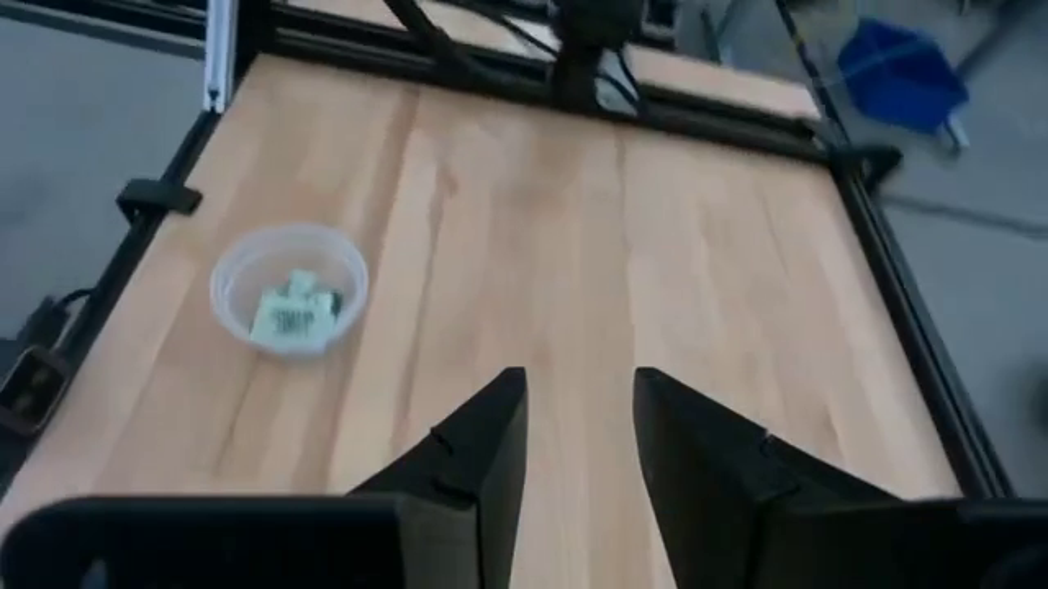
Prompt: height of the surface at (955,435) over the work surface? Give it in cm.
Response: 1.5

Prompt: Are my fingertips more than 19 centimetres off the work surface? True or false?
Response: True

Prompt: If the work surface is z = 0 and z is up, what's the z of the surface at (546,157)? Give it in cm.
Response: 0.0

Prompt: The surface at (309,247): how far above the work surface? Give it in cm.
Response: 1.7

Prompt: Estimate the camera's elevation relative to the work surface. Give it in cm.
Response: 39.5

